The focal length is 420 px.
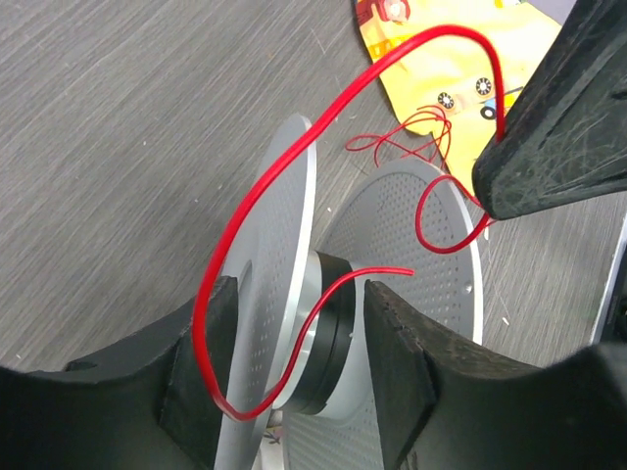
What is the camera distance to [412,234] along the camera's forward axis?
19.3cm

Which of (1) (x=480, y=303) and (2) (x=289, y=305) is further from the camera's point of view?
(1) (x=480, y=303)

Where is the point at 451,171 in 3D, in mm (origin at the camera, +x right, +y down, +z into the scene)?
(133, -61, 412)

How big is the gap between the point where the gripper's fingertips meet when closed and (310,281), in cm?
3.4

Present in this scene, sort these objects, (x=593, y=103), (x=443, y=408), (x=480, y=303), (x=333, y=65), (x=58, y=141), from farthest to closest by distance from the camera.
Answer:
1. (x=333, y=65)
2. (x=58, y=141)
3. (x=480, y=303)
4. (x=593, y=103)
5. (x=443, y=408)

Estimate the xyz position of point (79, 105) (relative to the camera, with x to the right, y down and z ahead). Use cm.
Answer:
(-17.2, -9.5, 30.6)

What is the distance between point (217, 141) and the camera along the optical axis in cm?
33.7

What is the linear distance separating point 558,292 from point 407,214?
308 millimetres

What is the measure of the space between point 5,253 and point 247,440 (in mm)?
236

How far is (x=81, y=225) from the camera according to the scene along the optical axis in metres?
0.286

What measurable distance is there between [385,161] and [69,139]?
257 mm

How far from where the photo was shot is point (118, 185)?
301 mm

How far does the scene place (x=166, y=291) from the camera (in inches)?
11.59

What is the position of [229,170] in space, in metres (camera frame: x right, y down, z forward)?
(-0.066, -0.051, 0.334)

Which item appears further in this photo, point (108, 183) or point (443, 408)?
point (108, 183)

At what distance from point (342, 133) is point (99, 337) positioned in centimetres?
25.3

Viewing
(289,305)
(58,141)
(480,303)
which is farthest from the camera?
(58,141)

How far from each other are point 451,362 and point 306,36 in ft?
1.255

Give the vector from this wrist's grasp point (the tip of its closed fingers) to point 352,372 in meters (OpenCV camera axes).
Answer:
(0.022, 0.041, 0.034)

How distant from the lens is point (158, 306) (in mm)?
290

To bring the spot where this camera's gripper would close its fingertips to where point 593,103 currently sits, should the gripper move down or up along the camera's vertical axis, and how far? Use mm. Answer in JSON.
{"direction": "up", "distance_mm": 48}

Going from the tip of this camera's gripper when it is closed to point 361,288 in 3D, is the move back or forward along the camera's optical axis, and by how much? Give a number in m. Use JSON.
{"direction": "forward", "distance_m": 0.042}

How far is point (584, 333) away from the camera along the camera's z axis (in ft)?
1.382

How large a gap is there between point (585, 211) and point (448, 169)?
0.180 meters

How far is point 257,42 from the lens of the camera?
374 millimetres

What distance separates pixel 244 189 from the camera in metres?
0.335

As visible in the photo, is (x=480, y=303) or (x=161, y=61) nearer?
(x=480, y=303)
